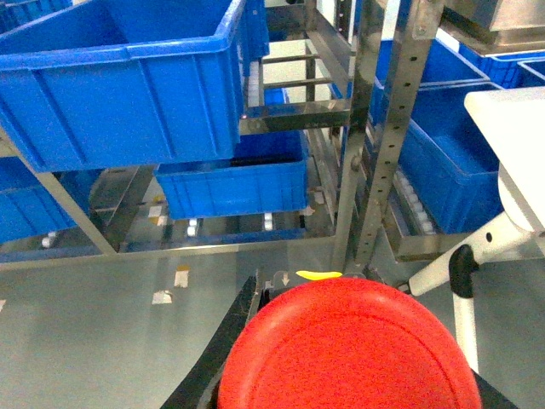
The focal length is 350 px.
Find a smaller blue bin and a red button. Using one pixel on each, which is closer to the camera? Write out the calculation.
Smaller blue bin: at (231, 187), depth ≈ 95.9 cm
Red button: at (349, 349), depth ≈ 6.0 cm
Compare the depths: 6.0 < 95.9
Closer: red button
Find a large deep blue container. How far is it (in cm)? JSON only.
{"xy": [119, 84], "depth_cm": 43.1}
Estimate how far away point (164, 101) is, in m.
0.449
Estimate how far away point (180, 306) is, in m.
1.128
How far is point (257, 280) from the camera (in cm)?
8.9
